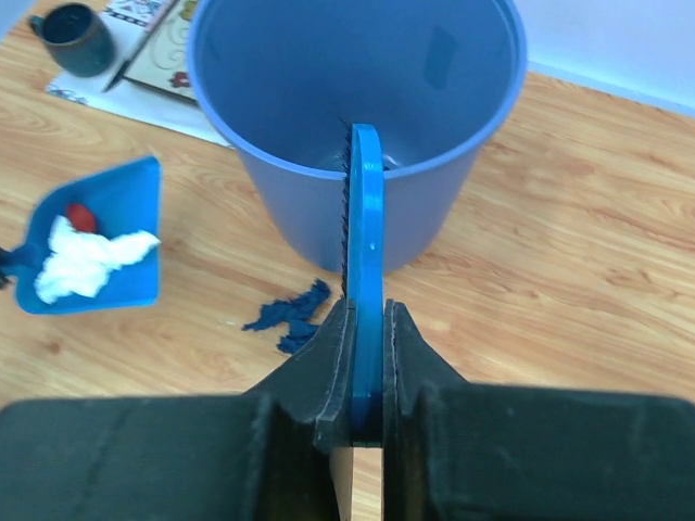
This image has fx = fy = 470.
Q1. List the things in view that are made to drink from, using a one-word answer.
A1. Mug

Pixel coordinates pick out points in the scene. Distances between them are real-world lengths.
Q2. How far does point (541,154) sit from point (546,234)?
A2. 4.7 inches

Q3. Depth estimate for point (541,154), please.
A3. 24.0 inches

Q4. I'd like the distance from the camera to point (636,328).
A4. 20.4 inches

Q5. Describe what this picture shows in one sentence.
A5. A dark gripper holds a blue brush with dark bristles in front of a blue bin on a wood-look floor, with a blue dustpan holding white and red scraps, dark blue scraps on the floor, and a dark mug nearby.

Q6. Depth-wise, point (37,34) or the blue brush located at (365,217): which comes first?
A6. The blue brush located at (365,217)

